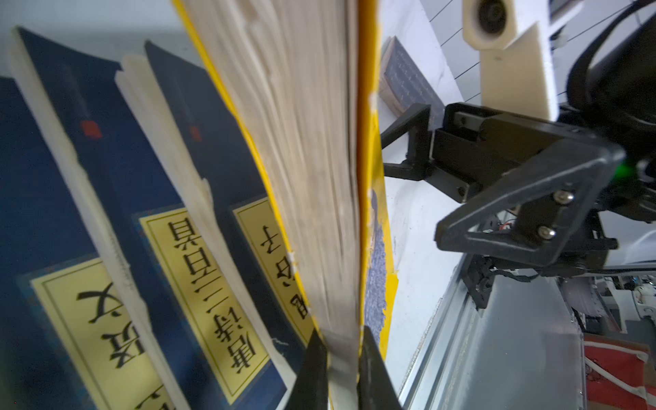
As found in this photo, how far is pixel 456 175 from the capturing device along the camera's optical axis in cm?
19.4

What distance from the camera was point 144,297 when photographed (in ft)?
0.32

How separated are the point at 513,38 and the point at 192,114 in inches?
6.96

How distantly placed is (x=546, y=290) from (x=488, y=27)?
2.297 feet

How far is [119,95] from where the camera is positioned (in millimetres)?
107

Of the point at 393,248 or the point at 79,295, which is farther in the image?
the point at 393,248

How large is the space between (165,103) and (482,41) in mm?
179

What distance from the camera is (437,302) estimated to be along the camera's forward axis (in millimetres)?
302

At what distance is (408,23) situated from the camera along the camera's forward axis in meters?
0.43

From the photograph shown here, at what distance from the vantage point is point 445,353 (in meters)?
0.29

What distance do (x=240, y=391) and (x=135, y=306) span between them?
6.1 centimetres

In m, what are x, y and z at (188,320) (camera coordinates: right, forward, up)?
(-0.069, 0.105, -0.049)

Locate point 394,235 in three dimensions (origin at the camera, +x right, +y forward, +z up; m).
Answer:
(0.067, 0.277, -0.034)

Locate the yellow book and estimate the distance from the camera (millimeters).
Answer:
[301, 142], 53 millimeters

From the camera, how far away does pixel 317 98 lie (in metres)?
0.05

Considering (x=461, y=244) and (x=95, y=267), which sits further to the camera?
(x=461, y=244)

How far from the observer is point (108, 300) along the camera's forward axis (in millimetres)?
92

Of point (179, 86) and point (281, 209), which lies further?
point (179, 86)

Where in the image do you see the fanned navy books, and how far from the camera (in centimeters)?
[142,212], 10.3 centimeters
